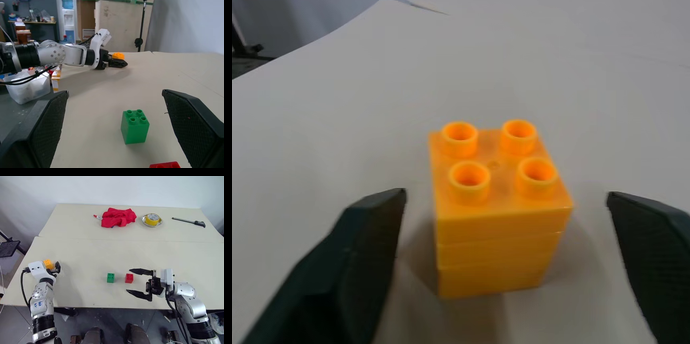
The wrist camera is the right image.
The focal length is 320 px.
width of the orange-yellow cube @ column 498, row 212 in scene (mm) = 34
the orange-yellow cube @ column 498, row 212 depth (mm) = 75
